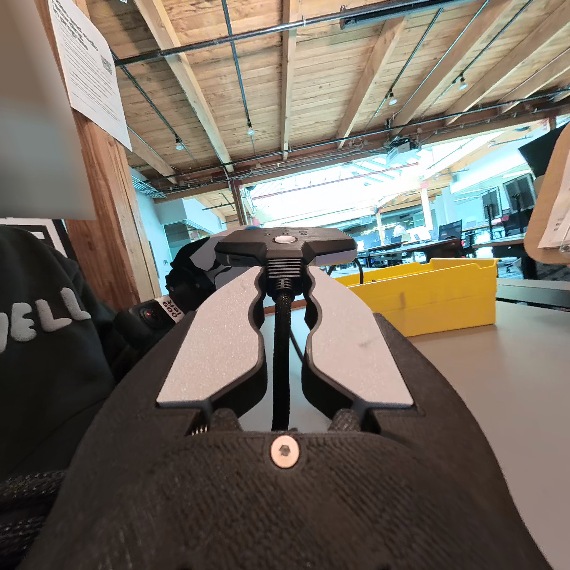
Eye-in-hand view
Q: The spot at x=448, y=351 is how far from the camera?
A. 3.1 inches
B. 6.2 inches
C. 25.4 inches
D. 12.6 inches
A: D
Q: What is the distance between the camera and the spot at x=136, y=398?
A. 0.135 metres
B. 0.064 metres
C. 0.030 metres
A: B
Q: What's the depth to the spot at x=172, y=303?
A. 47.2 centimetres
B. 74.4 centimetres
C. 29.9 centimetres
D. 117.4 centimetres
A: C
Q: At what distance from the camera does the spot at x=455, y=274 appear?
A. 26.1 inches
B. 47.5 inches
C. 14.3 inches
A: C
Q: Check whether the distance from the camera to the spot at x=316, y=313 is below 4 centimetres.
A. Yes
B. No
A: B
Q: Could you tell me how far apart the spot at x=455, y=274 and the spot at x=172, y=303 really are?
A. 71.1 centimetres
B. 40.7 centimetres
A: B
